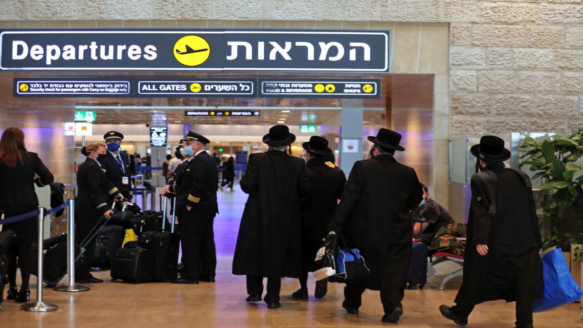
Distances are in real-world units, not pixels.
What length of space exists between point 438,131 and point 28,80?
5.55 meters

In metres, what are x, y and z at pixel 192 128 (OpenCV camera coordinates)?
(-4.99, -1.78, 32.38)

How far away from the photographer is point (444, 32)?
334 inches

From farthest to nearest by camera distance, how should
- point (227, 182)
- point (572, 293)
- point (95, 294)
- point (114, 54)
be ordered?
point (227, 182)
point (114, 54)
point (95, 294)
point (572, 293)

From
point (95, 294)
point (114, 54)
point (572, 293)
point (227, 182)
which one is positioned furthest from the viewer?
point (227, 182)

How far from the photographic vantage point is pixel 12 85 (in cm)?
952

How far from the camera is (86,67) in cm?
846

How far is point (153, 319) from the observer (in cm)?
534

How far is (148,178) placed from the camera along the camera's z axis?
97.8 ft

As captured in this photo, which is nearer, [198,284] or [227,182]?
[198,284]

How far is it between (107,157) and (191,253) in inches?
62.0

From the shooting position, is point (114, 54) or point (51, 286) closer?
point (51, 286)

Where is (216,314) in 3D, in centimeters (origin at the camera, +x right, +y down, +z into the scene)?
(-65, 130, 556)

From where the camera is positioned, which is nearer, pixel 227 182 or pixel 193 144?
pixel 193 144

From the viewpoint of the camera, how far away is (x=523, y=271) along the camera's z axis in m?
4.90

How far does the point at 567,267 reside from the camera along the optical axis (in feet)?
16.3

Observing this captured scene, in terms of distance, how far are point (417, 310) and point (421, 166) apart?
3.72 metres

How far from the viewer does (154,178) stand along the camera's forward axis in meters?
30.5

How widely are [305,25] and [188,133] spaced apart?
2479mm

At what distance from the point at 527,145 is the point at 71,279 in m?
4.94

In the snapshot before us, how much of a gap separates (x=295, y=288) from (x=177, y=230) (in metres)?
2.13

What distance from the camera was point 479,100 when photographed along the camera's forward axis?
8.47 m

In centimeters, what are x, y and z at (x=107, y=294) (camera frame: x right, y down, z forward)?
(-182, 130, 636)
